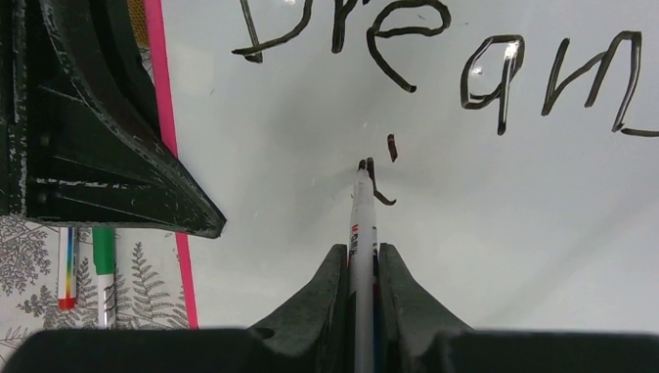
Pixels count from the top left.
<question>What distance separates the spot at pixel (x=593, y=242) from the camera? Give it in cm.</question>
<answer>about 19.4 centimetres</answer>
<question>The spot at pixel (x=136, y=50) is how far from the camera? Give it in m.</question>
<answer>about 0.185 metres</answer>
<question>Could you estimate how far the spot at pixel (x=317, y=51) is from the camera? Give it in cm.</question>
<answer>about 15.8 centimetres</answer>
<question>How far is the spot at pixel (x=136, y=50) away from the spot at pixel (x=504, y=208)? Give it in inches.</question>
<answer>about 6.8 inches</answer>
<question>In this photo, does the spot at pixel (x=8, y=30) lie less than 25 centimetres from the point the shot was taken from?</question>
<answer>yep</answer>
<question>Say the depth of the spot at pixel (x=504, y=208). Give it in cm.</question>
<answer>about 18.8 centimetres</answer>
